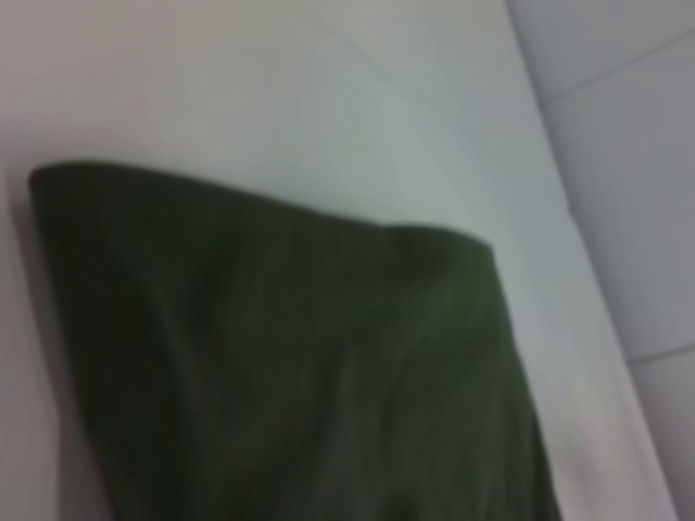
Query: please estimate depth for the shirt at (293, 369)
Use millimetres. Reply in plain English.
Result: The camera is separated from the shirt at (293, 369) by 233 millimetres.
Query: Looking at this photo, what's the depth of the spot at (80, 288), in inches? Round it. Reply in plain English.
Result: The z-distance from the camera to the spot at (80, 288) is 8 inches.
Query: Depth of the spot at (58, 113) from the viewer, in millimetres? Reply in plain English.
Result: The spot at (58, 113) sits 231 millimetres from the camera.
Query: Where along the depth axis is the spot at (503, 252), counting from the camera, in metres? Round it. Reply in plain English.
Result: In camera coordinates, the spot at (503, 252) has a depth of 0.57 metres.
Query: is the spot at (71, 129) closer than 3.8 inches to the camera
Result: no
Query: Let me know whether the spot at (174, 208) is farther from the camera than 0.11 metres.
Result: yes
